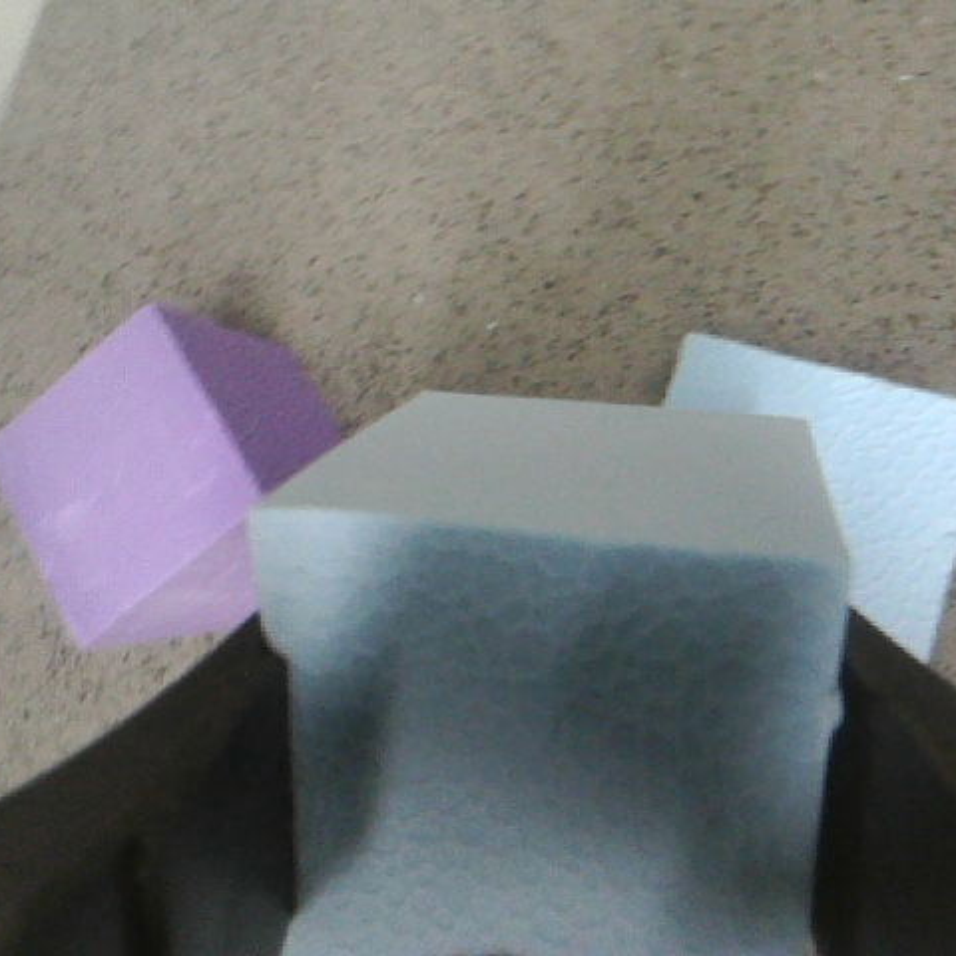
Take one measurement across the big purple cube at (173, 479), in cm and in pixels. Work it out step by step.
Real size ≈ 8.4 cm
Edge pixels: (50, 583), (302, 373)
Size in pixels = √((302 − 50)² + (583 − 373)²) = 328 px
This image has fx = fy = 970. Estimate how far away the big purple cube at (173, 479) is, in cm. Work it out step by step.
Depth = focal length × real size ÷ size in pixels = 970 × 8.4 ÷ 328 = 24.8 cm
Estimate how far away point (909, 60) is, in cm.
24.8
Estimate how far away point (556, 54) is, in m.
0.278
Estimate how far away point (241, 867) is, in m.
0.088
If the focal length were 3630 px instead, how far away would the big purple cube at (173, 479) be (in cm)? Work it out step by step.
Depth = focal length × real size ÷ size in pixels = 3630 × 8.4 ÷ 328 = 93.0 cm
